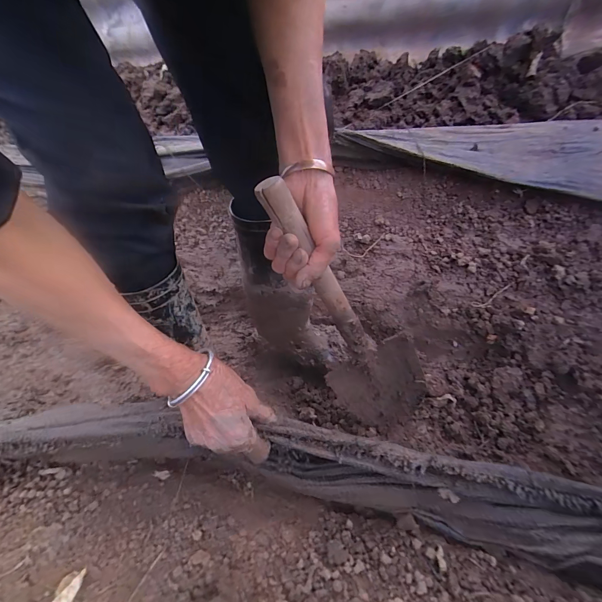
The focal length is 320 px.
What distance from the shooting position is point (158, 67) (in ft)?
3.149

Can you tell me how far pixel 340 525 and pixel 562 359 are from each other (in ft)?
1.529

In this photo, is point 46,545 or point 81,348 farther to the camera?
point 81,348

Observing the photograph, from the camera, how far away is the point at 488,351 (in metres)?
0.625

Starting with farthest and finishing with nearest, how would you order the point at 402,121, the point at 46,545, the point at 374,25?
the point at 374,25, the point at 402,121, the point at 46,545

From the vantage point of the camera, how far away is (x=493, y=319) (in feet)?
2.006

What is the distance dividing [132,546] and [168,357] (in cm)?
22.9

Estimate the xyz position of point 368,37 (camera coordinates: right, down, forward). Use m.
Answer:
(0.196, -0.762, 0.932)

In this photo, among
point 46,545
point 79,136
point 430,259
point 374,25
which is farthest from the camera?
point 374,25

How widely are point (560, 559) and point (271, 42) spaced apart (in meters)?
0.620

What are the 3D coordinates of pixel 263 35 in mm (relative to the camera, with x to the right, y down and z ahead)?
(-37, -259, 314)

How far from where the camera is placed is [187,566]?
33.2 cm

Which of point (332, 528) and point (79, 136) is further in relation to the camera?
point (332, 528)

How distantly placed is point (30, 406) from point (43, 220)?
0.569 meters

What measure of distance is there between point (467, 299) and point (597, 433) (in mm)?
286

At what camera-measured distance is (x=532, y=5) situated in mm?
863

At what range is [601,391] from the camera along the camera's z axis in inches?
20.95

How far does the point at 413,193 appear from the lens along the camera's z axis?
2.410 ft

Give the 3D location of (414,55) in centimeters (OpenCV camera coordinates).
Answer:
(32.3, -69.9, 91.9)

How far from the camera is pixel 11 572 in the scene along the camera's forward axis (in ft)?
1.051

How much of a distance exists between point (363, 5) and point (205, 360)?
3.682 feet

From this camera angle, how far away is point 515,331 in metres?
0.598
